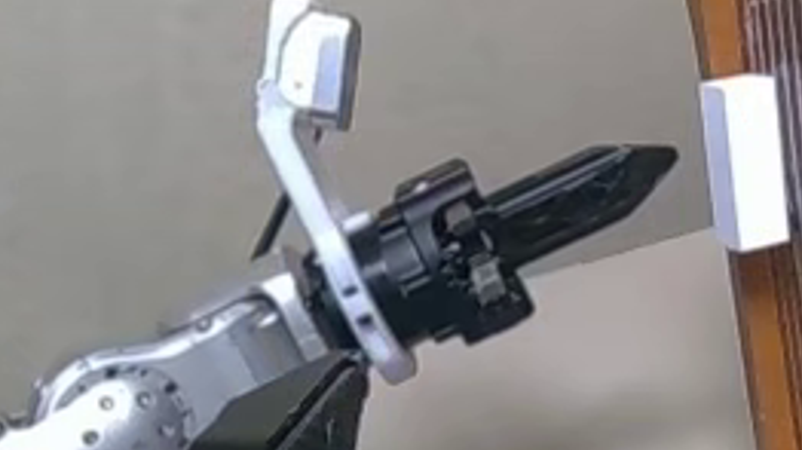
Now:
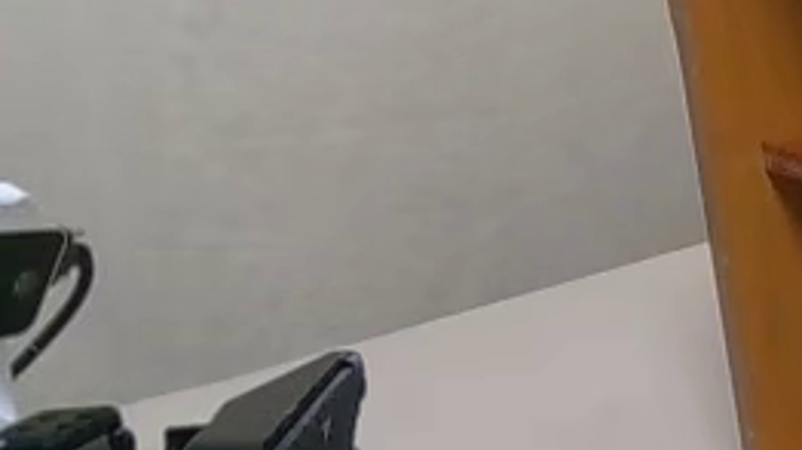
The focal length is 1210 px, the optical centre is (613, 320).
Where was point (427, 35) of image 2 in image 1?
[426, 24]
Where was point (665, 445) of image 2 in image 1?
[672, 428]
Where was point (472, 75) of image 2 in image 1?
[471, 63]
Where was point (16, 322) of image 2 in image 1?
moved
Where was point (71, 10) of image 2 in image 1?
out of view
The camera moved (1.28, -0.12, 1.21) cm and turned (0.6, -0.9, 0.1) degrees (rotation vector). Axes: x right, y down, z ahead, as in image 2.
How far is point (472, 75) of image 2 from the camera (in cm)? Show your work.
Match in image 1: (471, 63)
Lens distortion: small
With the camera's turn undone = (471, 63) rotated by (-0.6, 0.9, -0.1) degrees = (490, 77)
Disparity in x = 490 − 472 = 18 px
Pixels from centre = 490 − 613 = -123 px
Depth = (focal length × move right − pixels from centre × move ahead) ÷ disparity = (1210 × 1.28 − (-123) × 1.21) ÷ 18 = (1548.8 − (-148.83)) ÷ 18 = 1697.63 ÷ 18 = 94.3 cm
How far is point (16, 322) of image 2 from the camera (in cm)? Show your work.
Match in image 1: it moved, so can't triangulate
Estimated depth ≈ 37.8 cm
